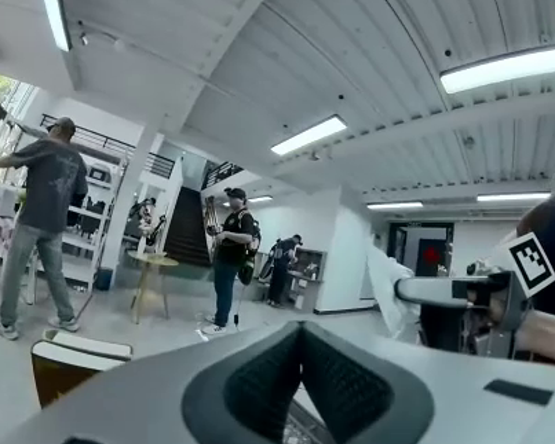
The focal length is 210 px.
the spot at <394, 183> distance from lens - 362 cm.
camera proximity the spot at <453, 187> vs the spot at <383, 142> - The spot at <383, 142>.
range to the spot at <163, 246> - 466 cm.
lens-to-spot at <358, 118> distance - 224 cm.
